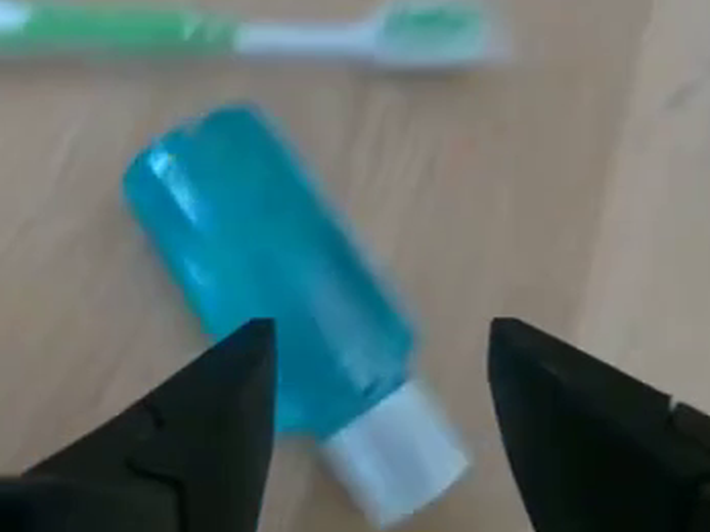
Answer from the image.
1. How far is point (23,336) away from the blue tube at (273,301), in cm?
5.3 cm.
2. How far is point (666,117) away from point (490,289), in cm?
7.8 cm.
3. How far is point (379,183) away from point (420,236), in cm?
1.7 cm.
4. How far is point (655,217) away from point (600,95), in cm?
3.8 cm.
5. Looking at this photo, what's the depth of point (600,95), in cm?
18.7 cm.
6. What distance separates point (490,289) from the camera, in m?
0.161 m.
